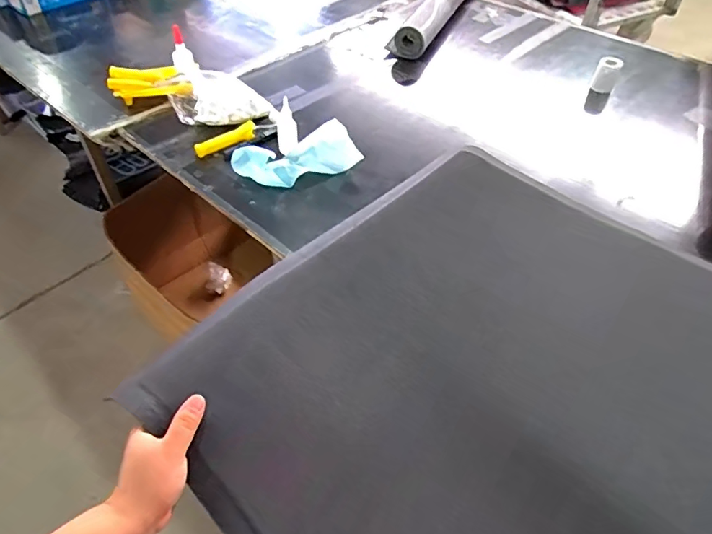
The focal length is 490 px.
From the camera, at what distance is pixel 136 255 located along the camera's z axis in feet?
6.03

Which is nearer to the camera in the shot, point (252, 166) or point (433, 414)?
point (433, 414)

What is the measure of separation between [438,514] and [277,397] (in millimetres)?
216

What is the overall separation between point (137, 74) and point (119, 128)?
0.556ft

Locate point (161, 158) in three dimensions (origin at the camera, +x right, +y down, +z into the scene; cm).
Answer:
(-40.6, -22.6, 99.7)

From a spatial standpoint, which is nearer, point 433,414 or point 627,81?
point 433,414

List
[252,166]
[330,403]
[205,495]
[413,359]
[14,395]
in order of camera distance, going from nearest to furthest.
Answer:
[205,495] → [330,403] → [413,359] → [252,166] → [14,395]

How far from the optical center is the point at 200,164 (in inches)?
39.04

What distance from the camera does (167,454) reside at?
0.43 m

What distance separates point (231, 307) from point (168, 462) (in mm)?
211

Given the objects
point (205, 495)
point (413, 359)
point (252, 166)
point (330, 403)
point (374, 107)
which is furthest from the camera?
point (374, 107)

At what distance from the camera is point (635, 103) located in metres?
1.23

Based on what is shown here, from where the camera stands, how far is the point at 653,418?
0.62m

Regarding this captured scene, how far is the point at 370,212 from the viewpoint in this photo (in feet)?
2.65

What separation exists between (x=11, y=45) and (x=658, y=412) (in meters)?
1.72

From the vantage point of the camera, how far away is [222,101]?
1.06 m

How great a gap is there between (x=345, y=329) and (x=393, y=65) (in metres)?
0.95

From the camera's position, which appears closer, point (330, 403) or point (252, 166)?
point (330, 403)

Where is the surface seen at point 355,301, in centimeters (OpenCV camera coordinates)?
(-0.2, 4.8, 68.9)

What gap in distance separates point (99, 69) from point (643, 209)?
4.443ft

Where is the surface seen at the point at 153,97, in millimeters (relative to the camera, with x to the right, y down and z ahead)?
(-477, -397, 1125)

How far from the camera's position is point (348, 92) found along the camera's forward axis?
124.8cm

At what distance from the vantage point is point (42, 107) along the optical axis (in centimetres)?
199.7
